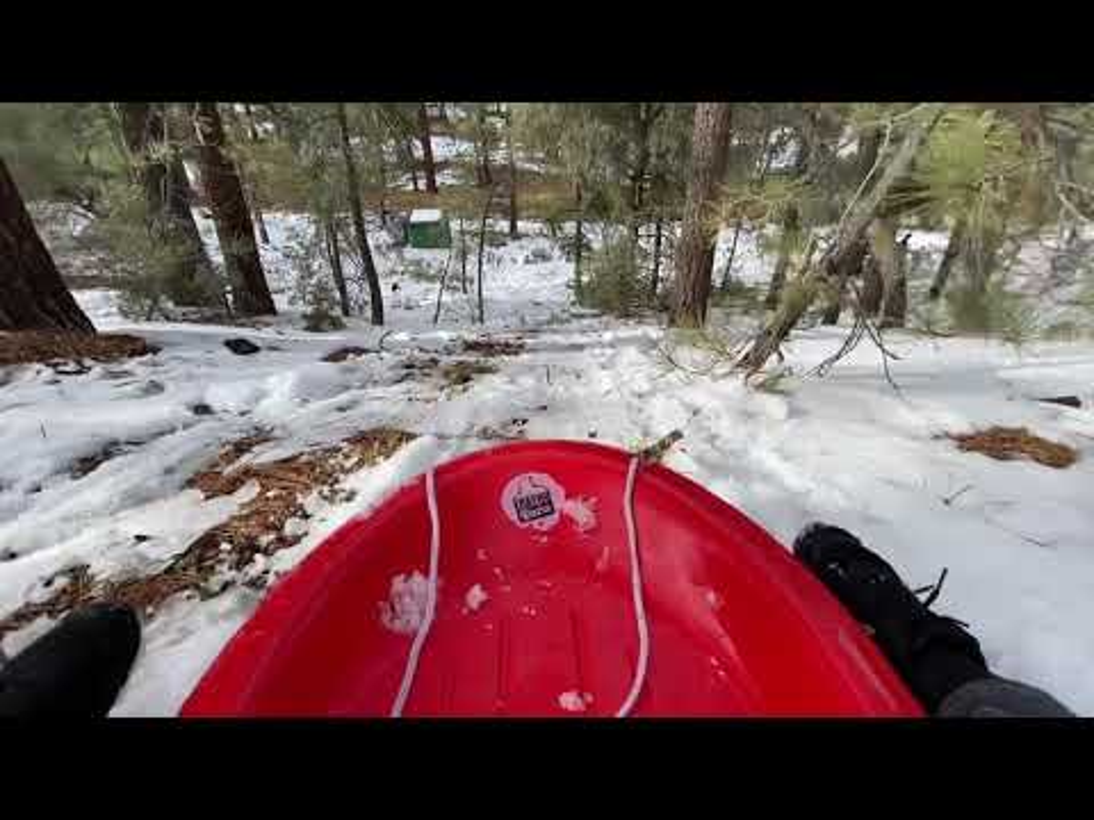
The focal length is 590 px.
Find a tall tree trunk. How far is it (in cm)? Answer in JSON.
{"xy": [839, 247], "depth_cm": 223.4}
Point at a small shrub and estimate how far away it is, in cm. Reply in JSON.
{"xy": [149, 260], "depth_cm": 482.1}
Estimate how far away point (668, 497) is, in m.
1.496
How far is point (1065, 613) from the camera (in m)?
1.476
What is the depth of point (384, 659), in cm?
137.0
